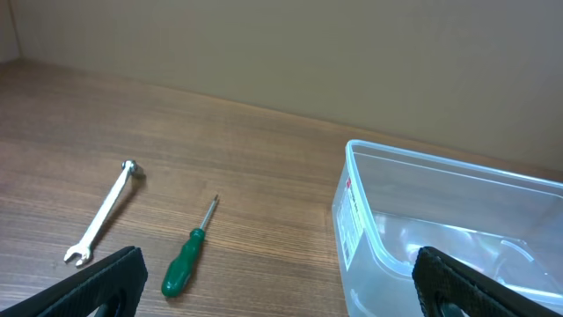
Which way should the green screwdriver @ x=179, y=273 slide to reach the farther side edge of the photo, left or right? right
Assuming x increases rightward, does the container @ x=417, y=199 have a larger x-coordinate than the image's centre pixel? yes
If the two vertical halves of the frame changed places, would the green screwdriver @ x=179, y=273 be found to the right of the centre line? yes
